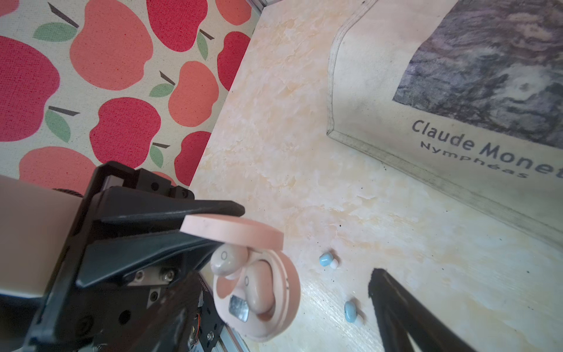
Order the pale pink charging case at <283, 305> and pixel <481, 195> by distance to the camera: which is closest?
pale pink charging case at <283, 305>
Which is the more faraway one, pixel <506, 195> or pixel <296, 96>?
pixel <296, 96>
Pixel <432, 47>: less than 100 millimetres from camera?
No
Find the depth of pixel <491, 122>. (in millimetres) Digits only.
167
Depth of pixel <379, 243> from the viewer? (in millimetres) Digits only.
257
